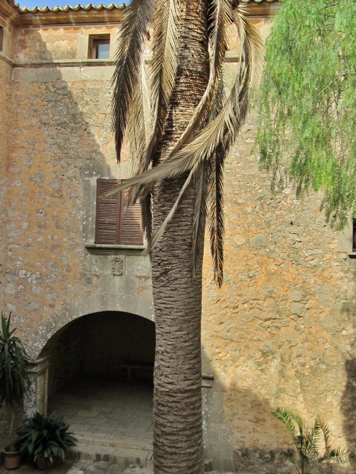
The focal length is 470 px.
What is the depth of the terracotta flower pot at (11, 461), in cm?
752.7
